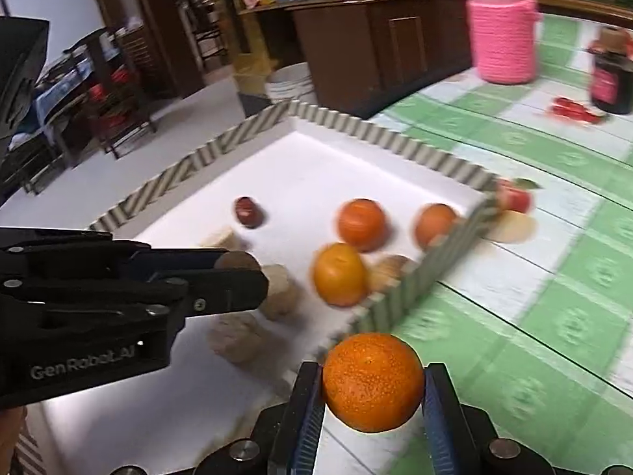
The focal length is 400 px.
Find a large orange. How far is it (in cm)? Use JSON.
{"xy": [361, 218], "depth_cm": 24.0}
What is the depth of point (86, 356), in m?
0.086
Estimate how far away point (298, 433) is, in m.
0.083
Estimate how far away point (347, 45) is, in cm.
137.5
